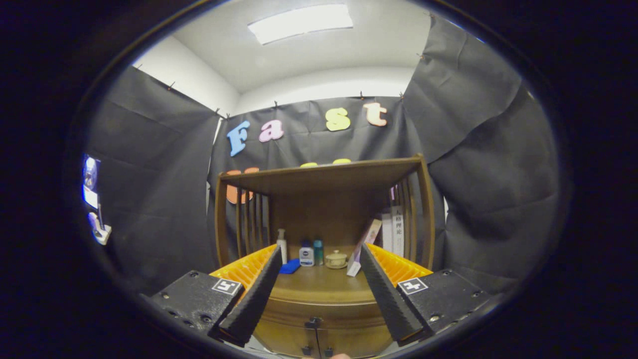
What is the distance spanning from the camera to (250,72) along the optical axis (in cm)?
179.3

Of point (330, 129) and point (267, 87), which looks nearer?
point (330, 129)

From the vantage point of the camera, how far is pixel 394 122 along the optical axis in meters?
1.099

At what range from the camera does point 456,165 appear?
64.1 cm

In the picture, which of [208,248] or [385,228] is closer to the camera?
[385,228]

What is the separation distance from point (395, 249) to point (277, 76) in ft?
9.500

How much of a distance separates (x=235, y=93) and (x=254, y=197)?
2760mm

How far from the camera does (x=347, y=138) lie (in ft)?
3.682

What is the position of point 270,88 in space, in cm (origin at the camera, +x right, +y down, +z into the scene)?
(-84.1, -172.6, 203.8)

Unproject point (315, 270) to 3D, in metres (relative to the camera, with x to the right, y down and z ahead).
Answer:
(-0.032, 0.397, 0.533)

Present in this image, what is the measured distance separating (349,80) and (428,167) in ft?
5.639

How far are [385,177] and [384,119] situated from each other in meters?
0.918

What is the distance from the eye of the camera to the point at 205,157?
1.091 m

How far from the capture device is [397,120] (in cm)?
108.9

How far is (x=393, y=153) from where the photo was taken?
40.55 inches

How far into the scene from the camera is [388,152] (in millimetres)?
1038

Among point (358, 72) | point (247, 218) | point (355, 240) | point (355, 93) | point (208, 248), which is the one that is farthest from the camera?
point (358, 72)
